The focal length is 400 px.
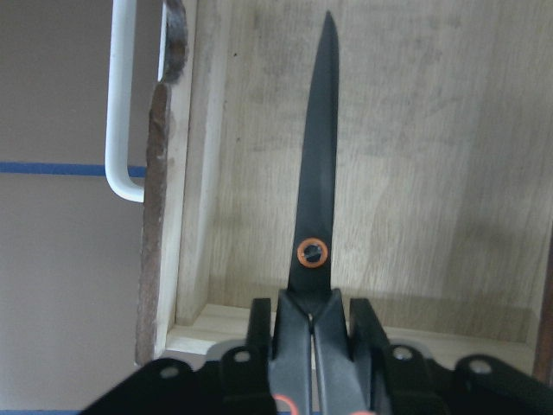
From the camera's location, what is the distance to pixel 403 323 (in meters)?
0.258

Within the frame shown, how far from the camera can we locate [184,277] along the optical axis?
22.6 centimetres

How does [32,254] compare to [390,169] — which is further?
[32,254]

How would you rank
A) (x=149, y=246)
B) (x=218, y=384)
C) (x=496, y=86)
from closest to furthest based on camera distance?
(x=218, y=384) < (x=149, y=246) < (x=496, y=86)

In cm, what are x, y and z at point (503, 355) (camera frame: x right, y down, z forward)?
(13.5, 9.0, 24.1)

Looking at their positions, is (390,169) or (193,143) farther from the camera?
(390,169)

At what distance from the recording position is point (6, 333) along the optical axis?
367mm

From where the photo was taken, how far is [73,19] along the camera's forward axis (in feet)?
1.137

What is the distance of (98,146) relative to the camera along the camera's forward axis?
1.173ft

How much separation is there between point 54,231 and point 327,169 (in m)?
0.312

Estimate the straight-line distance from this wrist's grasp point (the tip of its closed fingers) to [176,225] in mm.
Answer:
95

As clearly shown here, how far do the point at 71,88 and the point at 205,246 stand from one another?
0.720 feet

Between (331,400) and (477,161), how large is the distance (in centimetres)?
17.2

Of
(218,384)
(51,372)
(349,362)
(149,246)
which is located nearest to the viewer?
(218,384)

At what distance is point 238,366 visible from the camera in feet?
0.358

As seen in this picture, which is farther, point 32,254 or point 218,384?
point 32,254

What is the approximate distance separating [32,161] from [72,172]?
37 millimetres

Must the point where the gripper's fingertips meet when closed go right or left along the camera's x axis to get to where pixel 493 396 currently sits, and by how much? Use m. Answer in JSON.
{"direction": "right", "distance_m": 0.040}

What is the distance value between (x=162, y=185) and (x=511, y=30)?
215 mm

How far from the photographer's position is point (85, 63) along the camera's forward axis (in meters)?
0.350

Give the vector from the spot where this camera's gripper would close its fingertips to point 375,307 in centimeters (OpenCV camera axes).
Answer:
(5.0, 0.7, 9.7)

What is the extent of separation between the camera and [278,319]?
0.481 feet

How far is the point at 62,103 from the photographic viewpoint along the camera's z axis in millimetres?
353

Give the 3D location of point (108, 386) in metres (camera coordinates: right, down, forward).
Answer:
(-0.162, 0.169, 0.376)

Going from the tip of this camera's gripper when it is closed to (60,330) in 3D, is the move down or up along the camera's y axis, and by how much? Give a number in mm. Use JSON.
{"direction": "down", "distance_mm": 57}

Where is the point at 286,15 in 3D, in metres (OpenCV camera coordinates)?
(0.004, -0.112, 0.236)
